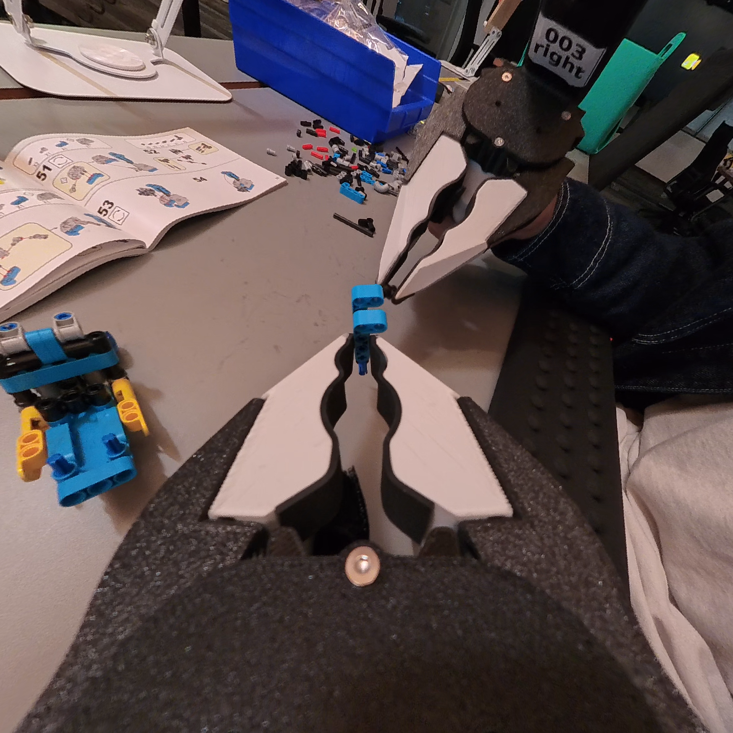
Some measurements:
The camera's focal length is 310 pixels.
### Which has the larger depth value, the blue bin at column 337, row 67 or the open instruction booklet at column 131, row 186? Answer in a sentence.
The blue bin, it's more distant.

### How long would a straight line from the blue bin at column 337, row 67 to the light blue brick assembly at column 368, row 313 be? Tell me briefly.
Somewhere around 49.8 centimetres.

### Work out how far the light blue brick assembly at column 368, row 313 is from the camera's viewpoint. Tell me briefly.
About 13.8 centimetres from the camera.

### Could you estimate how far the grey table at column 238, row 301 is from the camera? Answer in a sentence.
It's 22.4 centimetres away.

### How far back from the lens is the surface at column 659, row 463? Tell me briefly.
Roughly 25.5 centimetres from the viewpoint.

